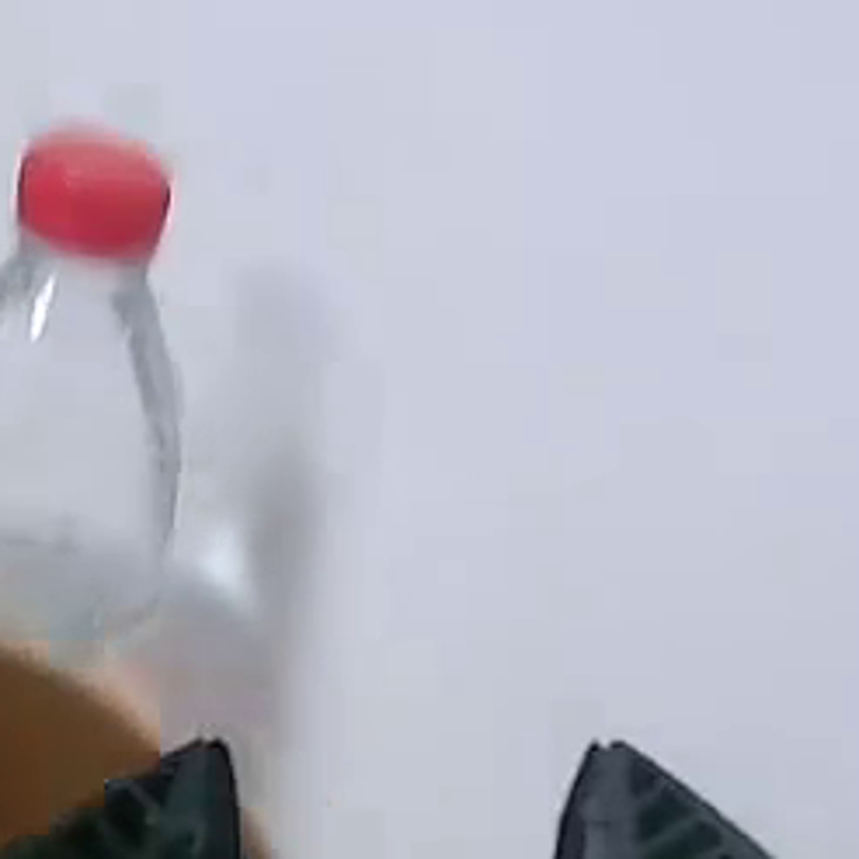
How wide is the red cap at pixel 92,186, for grasping purposes? It's about 29 mm across.
how far away is the red cap at pixel 92,186 from the camera in this shot Estimated at 307 mm.
